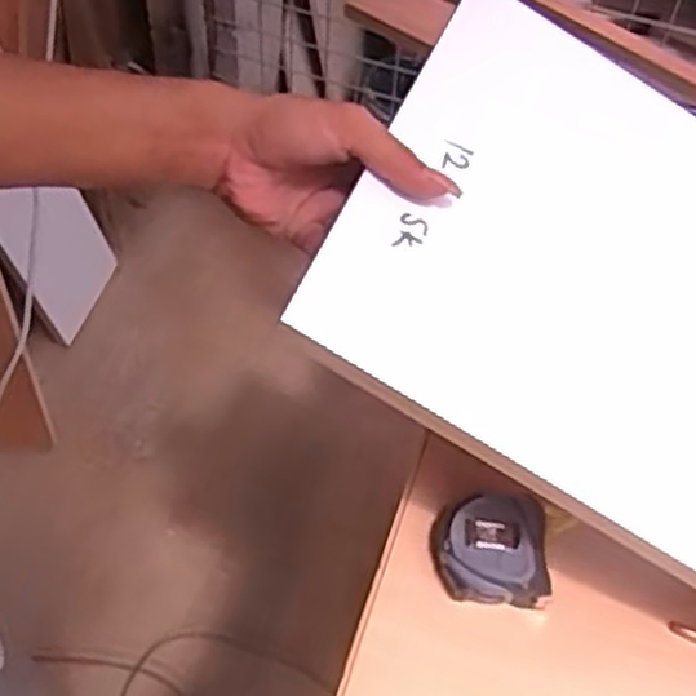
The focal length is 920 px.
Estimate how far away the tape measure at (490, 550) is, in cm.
58.6
